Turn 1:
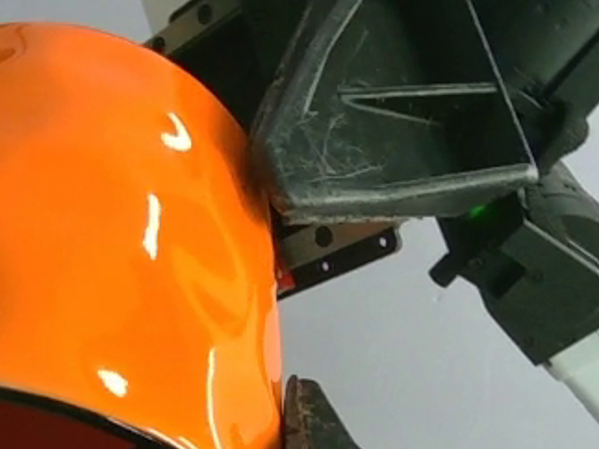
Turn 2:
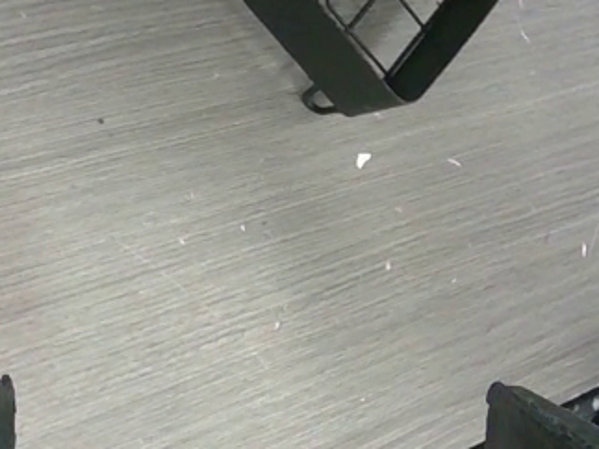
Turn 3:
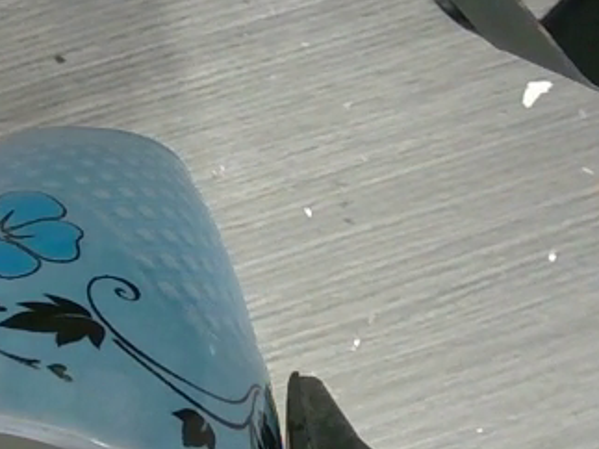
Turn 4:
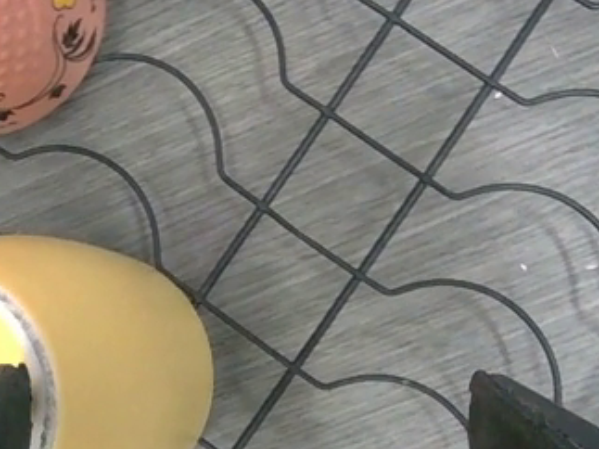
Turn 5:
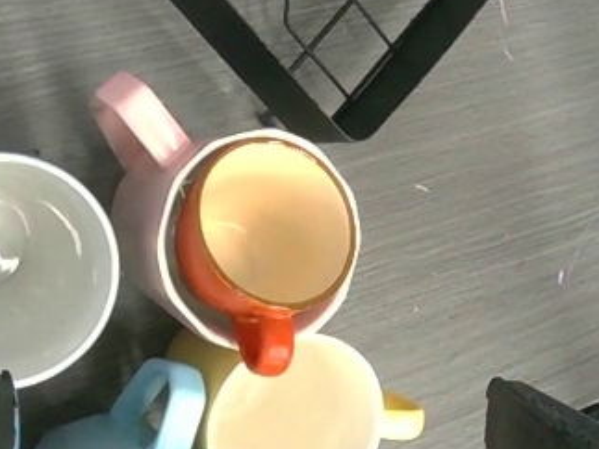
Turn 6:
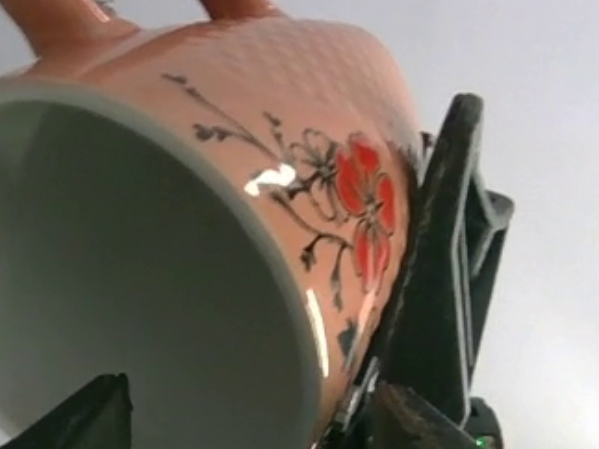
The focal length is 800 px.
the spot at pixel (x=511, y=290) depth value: 753 millimetres
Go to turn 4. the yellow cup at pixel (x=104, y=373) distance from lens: 161 millimetres
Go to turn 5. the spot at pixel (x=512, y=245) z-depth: 501 millimetres
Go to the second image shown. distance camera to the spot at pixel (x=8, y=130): 363 millimetres
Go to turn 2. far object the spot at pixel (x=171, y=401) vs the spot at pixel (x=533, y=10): The spot at pixel (x=533, y=10)
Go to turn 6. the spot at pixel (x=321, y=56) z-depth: 153 millimetres
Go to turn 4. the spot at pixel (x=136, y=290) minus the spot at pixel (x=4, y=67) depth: -33 millimetres
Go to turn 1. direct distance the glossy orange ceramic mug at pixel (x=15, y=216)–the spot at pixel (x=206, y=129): 46 millimetres
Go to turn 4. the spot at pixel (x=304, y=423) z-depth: 262 millimetres
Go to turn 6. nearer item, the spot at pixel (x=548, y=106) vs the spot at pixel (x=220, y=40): The spot at pixel (x=220, y=40)
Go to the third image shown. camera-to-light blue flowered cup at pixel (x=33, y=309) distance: 92 millimetres
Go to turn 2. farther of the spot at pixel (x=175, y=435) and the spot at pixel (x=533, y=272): The spot at pixel (x=533, y=272)
